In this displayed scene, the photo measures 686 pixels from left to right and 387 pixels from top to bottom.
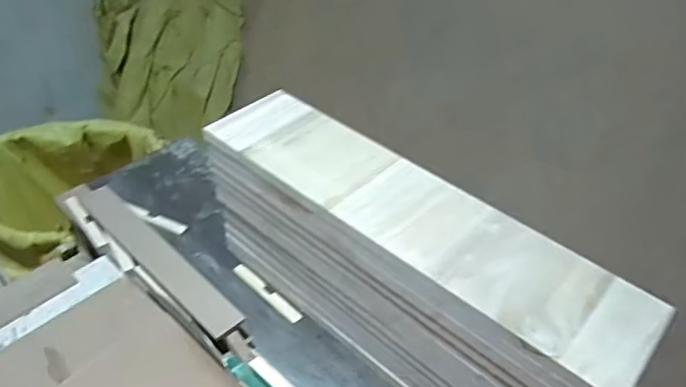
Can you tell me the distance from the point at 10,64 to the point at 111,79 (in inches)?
17.08

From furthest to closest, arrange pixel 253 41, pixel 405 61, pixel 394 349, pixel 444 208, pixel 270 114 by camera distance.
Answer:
pixel 253 41
pixel 405 61
pixel 270 114
pixel 394 349
pixel 444 208

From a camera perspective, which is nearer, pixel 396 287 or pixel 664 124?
pixel 396 287

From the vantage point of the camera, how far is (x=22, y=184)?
1.291 metres

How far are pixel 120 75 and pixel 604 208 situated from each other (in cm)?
180.0

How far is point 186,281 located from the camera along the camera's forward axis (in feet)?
2.612

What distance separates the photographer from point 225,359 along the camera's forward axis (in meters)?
0.719

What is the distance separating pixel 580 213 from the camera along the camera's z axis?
1843mm

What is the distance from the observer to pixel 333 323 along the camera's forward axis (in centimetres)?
77.4

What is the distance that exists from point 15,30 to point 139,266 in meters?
1.804

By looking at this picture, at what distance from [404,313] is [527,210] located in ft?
4.467

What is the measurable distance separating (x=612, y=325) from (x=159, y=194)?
2.515 ft

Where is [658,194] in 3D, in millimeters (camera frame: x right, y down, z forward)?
(986, 3, 1763)

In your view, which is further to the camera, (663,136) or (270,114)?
(663,136)

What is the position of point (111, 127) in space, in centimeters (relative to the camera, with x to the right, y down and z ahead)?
(-53.7, -15.4, 129.0)

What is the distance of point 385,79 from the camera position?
1930 mm

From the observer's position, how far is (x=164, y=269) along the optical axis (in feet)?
2.677

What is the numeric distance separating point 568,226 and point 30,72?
7.088ft

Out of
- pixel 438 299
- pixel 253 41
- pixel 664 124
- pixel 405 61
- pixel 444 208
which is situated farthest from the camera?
pixel 253 41

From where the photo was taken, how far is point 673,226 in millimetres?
1800

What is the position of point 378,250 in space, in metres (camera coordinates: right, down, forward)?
(0.038, 0.062, 0.601)

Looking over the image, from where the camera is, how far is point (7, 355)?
2.256ft

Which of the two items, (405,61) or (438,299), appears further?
(405,61)
